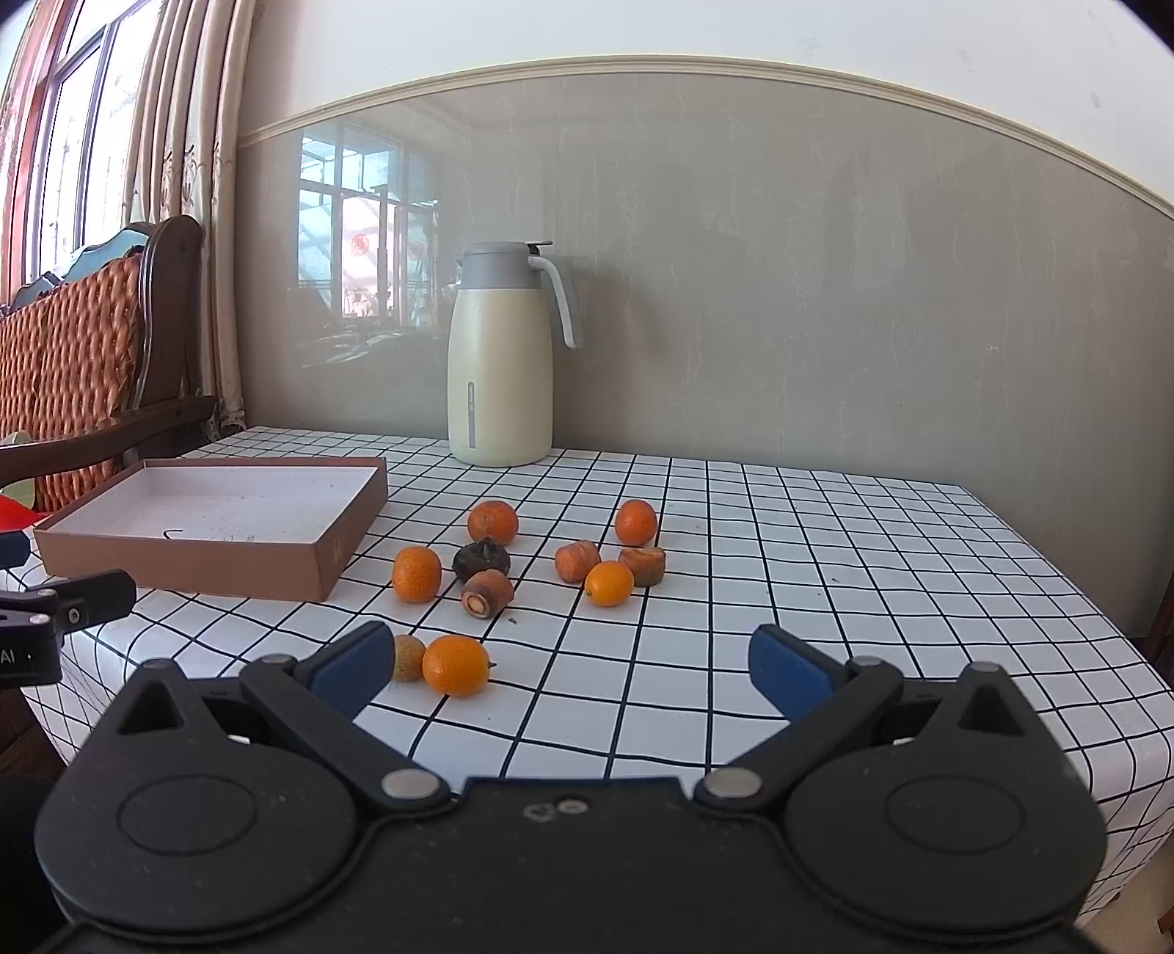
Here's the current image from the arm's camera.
Suppose the small tan fruit at (409, 650) slid a tiny bit left within the picture. Would its on-screen distance from the small bright orange at (609, 584) grow?
=> yes
Supposing the image were spun a quarter turn four times, would the small bright orange at (609, 584) lie to the right or left of the small tan fruit at (409, 650)?
=> right
